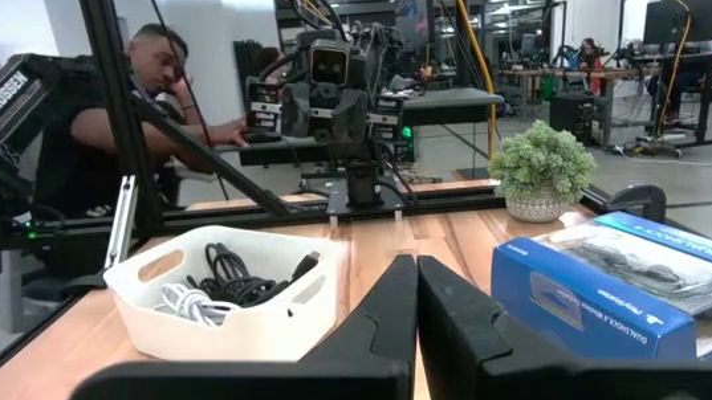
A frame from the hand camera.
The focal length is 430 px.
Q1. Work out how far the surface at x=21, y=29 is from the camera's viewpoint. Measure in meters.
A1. The depth of the surface at x=21, y=29 is 3.793 meters.

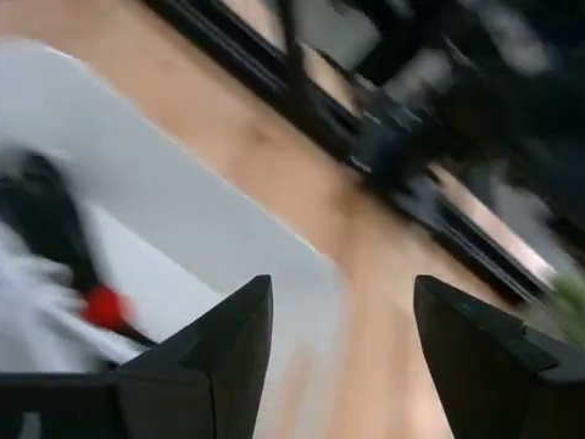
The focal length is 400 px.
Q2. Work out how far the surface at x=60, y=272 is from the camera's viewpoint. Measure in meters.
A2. The depth of the surface at x=60, y=272 is 0.195 meters.

